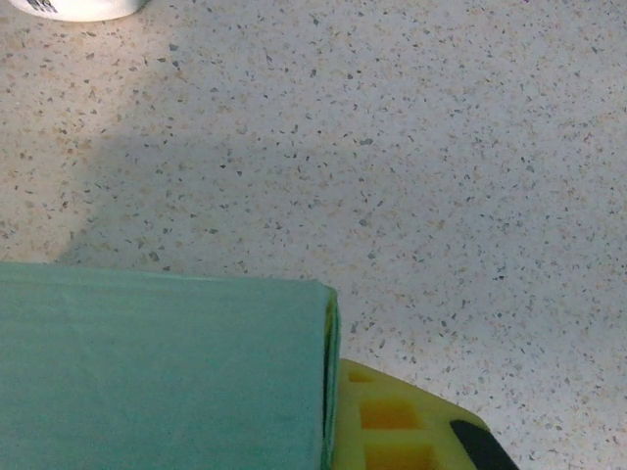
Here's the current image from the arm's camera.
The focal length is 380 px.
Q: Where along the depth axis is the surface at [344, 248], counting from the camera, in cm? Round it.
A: 19 centimetres
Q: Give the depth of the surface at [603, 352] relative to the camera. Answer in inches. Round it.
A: 8 inches
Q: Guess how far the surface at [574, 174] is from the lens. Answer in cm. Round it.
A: 23 centimetres
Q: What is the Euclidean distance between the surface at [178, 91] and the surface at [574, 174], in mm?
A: 231 millimetres
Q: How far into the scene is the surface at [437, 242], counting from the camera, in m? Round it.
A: 0.20 metres
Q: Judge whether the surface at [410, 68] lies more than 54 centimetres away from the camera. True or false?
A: false
